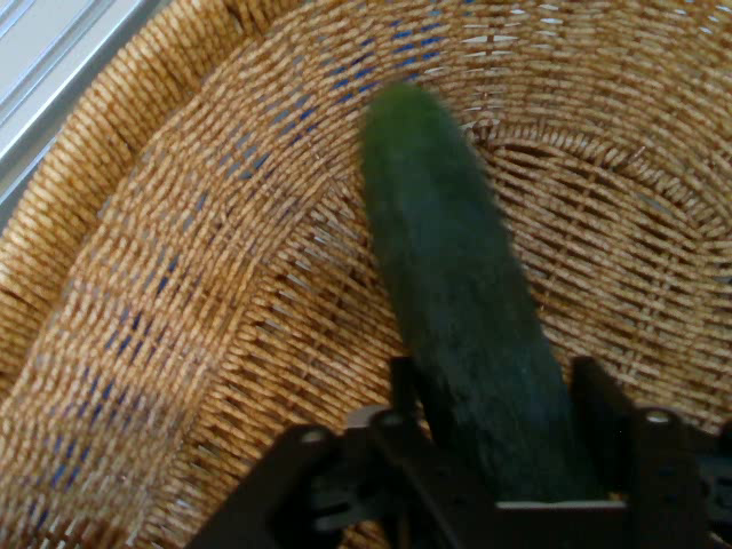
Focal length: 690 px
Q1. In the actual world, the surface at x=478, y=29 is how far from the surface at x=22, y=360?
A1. 0.163 meters

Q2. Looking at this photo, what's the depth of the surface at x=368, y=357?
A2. 0.226 meters

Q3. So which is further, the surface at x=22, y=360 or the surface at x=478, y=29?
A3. The surface at x=478, y=29

